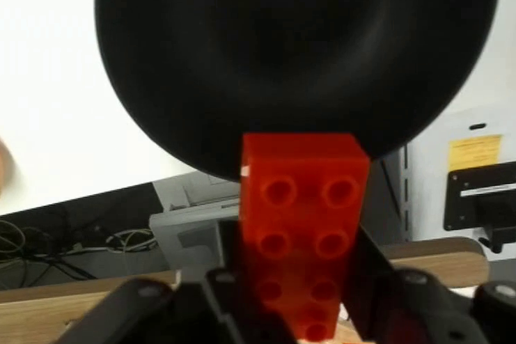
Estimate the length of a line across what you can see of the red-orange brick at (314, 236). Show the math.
Actual span ≈ 3.3 cm
Endpoints: (240, 233), (355, 239)
Span in the image = √((355 - 240)² + (239 - 233)²) = 115 px
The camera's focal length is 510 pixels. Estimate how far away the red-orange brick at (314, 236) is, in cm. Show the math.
Distance = focal length · actual span / span in the image = 510 · 3.3 / 115 = 14.6 cm
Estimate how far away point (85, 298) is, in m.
0.64
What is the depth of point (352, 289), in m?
0.15
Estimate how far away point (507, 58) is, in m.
0.29
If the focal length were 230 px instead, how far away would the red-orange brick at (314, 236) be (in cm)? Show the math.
Distance = focal length · actual span / span in the image = 230 · 3.3 / 115 = 6.6 cm
